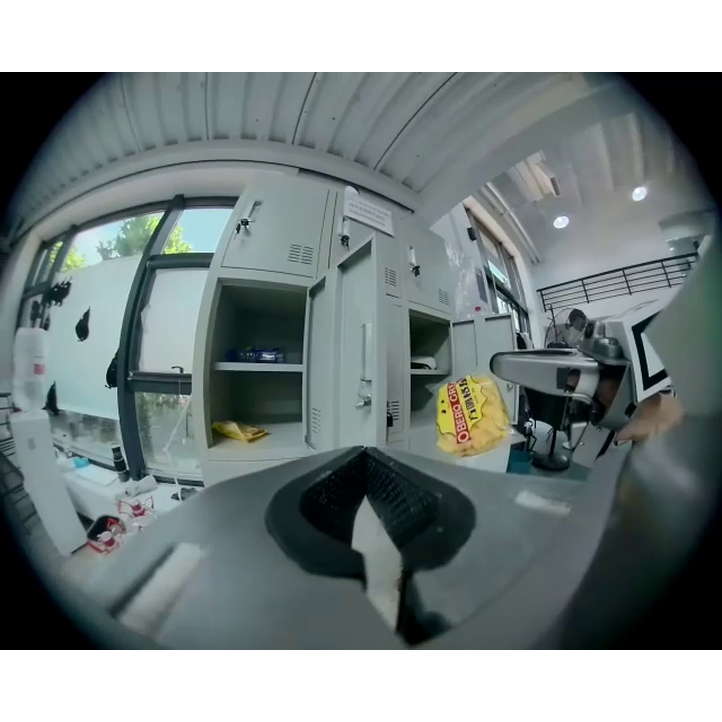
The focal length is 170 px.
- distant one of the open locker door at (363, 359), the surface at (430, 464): The open locker door at (363, 359)
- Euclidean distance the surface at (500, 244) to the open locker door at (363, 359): 570.7 cm
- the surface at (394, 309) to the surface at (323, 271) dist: 25.1 cm
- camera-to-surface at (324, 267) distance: 44.4 cm
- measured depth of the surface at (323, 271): 44.3 cm
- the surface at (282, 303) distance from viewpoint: 54.4 cm
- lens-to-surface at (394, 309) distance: 53.7 cm
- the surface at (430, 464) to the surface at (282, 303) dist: 62.0 cm
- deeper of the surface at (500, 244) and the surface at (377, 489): The surface at (500, 244)
